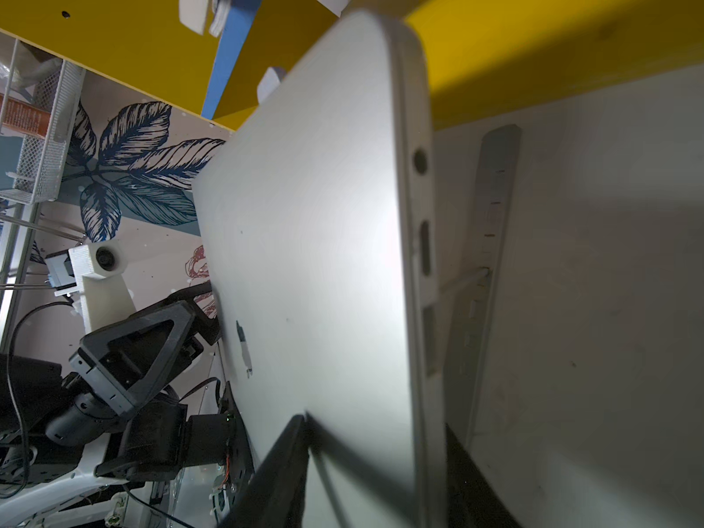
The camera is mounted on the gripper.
1. How far is the spot at (580, 235) from me, looking through this camera? Report lengths in cm.
12.5 cm
2. Roughly how far is the spot at (648, 509) from the spot at (325, 429) in the actual scene? Report lengths in cm.
11.0 cm
3. Work out which of the spot at (325, 429) and the spot at (505, 482) is closer to the camera.
the spot at (325, 429)
4. What is the Euclidean distance between the spot at (580, 235) and the spot at (117, 440)? Report lengths in cm.
52.3 cm
